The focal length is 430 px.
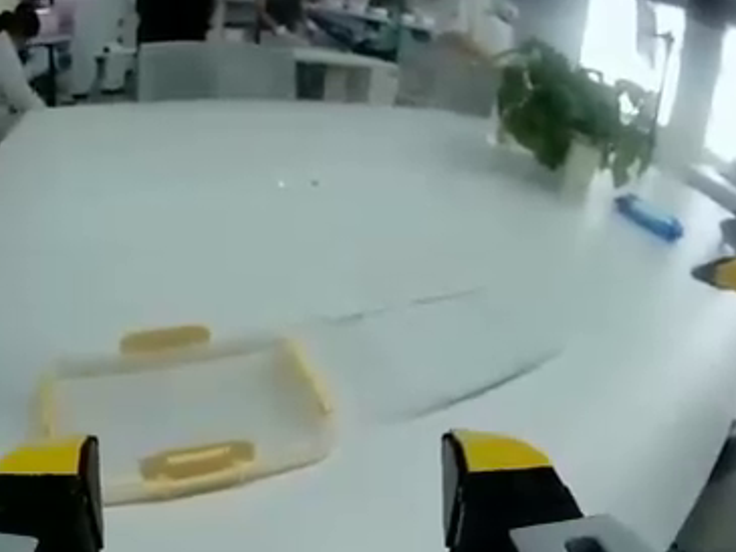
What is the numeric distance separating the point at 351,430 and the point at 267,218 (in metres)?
0.286

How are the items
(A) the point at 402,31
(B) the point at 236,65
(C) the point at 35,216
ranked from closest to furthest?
(C) the point at 35,216
(B) the point at 236,65
(A) the point at 402,31

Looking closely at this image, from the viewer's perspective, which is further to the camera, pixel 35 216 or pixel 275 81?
pixel 275 81

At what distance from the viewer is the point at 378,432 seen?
0.262 m

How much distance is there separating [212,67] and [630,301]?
41.10 inches

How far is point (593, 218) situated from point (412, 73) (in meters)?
1.752

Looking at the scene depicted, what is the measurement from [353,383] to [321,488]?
88mm

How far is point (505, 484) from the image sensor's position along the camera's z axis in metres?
0.087

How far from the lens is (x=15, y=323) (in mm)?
245

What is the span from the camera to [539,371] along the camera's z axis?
0.342 metres

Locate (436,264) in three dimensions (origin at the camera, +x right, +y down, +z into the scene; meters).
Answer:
(0.075, -0.011, 0.459)

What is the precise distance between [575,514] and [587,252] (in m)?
0.594

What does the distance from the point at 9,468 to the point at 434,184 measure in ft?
2.221

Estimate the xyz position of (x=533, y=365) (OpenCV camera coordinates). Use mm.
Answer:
(146, 78, 347)

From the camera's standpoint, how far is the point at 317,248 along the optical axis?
1.435 feet

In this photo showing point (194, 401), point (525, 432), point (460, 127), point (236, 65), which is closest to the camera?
point (194, 401)

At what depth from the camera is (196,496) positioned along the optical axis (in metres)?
0.194

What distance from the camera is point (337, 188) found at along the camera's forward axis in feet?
1.919

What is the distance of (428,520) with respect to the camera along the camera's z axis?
8.40 inches

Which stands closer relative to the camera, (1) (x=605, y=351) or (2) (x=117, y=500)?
(2) (x=117, y=500)

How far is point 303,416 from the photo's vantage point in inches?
10.21

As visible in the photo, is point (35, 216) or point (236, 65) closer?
point (35, 216)

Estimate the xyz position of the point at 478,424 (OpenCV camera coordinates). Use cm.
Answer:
(8.2, 10.4, 28.3)
